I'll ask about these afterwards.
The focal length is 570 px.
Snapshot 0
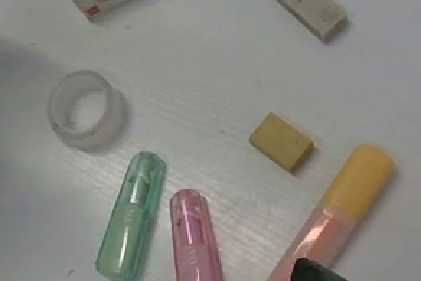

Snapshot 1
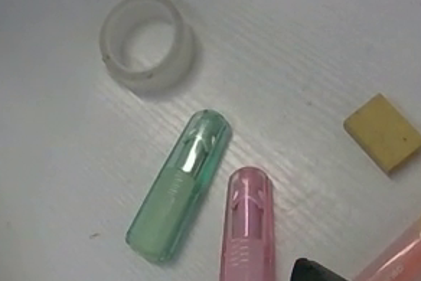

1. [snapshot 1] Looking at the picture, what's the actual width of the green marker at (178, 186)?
2.7 cm
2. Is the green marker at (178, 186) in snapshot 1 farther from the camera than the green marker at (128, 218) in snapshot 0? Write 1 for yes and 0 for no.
0
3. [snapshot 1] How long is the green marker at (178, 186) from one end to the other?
8.5 cm
